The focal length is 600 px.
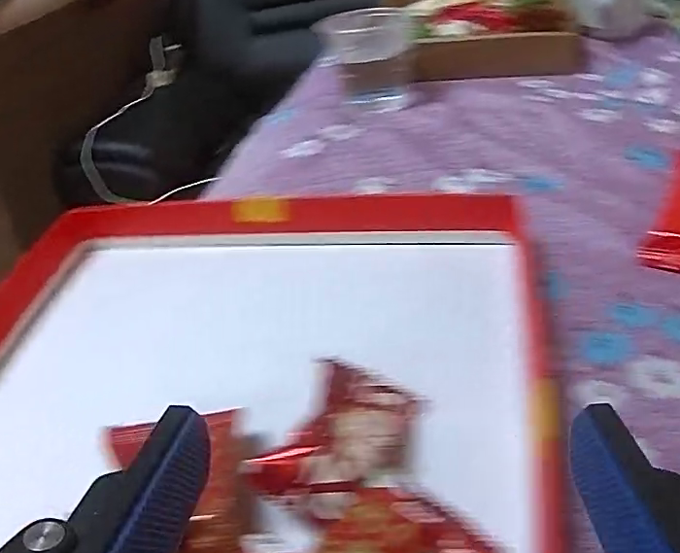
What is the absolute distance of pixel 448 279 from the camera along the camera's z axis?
28.0 centimetres

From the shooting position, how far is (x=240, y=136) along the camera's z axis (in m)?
1.45

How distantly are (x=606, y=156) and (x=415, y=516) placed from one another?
0.28 meters

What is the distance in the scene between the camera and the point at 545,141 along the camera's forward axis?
14.95 inches

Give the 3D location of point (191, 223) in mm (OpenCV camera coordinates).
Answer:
(-84, -30, 330)

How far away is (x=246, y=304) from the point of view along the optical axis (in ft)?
0.94

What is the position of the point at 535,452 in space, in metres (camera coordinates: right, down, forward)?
(0.064, 0.059, 0.186)

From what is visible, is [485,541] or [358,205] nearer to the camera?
[485,541]

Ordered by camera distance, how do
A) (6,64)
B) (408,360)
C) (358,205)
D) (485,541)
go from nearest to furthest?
(485,541)
(408,360)
(358,205)
(6,64)

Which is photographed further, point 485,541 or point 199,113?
point 199,113

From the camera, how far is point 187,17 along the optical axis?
5.164ft

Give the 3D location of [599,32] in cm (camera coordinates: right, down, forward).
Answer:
(26.0, -24.7, 53.0)

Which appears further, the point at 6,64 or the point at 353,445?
the point at 6,64

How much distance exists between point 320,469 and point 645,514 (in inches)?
4.74

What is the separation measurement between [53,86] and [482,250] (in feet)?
4.13

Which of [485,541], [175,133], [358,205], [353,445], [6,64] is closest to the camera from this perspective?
[485,541]

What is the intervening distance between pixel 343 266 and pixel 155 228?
0.12 m

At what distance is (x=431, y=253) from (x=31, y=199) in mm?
1188

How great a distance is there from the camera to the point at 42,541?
0.239ft

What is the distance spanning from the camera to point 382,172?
14.92 inches

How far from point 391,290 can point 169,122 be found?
1.18 meters

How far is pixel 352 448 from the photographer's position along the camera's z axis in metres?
0.19

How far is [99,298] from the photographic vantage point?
1.011ft
